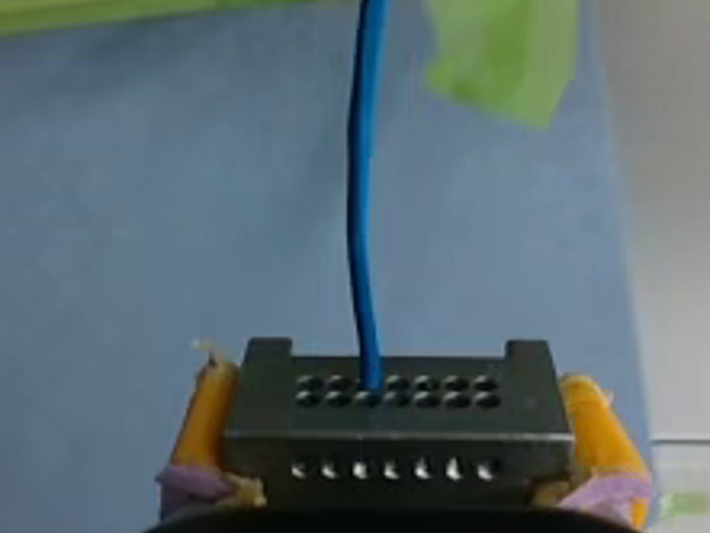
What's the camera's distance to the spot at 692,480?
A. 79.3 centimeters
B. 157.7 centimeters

A.

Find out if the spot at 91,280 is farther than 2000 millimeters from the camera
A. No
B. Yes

A.

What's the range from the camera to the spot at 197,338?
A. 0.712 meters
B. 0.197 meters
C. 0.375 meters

A.

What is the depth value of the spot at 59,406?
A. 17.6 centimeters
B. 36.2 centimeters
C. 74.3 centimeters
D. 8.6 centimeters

C.

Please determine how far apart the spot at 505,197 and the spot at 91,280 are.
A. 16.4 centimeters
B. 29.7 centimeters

B.

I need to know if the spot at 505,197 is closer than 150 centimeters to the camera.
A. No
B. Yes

B.

